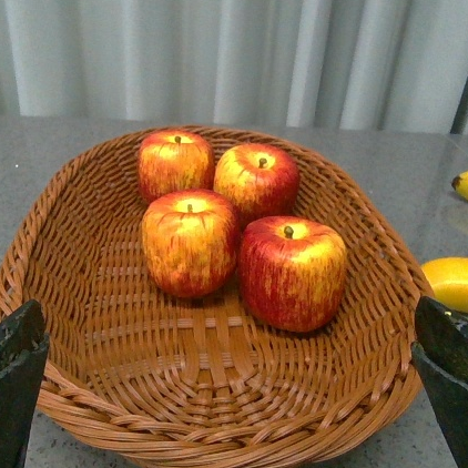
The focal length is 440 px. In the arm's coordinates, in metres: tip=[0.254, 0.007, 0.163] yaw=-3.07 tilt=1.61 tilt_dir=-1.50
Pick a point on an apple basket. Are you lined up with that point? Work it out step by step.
Apple basket: pixel (50, 273)
Where the gripper would land, going straight down: below the picture
Offset right in the picture ≈ -0.087 m
Offset up in the picture ≈ 0.145 m
Picture right, in the arm's axes = (cos(yaw), sin(yaw)) = (cos(-3.07), sin(-3.07)) = (-0.997, -0.072)
Picture up, in the arm's axes = (-sin(yaw), cos(yaw)) = (0.072, -0.997)
Move = offset right * picture right + offset up * picture up = -0.087 * (-0.997, -0.072) + 0.145 * (0.072, -0.997) = (0.097, -0.138) m
Goal = tip + move = (0.254, 0.007) + (0.097, -0.138) = (0.351, -0.131) m
Distance to move = sqrt(0.097^2 + (-0.138)^2) = 0.169 m
Lined up (within 0.02 m)? 0.169 >= 0.02, so no
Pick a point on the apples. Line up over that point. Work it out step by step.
Apples: pixel (187, 244)
Where the gripper would land, going straight down: below the picture
Offset right in the picture ≈ -0.002 m
Offset up in the picture ≈ 0.152 m
Picture right, in the arm's axes = (cos(yaw), sin(yaw)) = (cos(-3.07), sin(-3.07)) = (-0.997, -0.072)
Picture up, in the arm's axes = (-sin(yaw), cos(yaw)) = (0.072, -0.997)
Move = offset right * picture right + offset up * picture up = -0.002 * (-0.997, -0.072) + 0.152 * (0.072, -0.997) = (0.013, -0.151) m
Goal = tip + move = (0.254, 0.007) + (0.013, -0.151) = (0.267, -0.144) m
Distance to move = sqrt(0.013^2 + (-0.151)^2) = 0.152 m
Lined up already (within 0.02 m)? 0.152 >= 0.02, so no
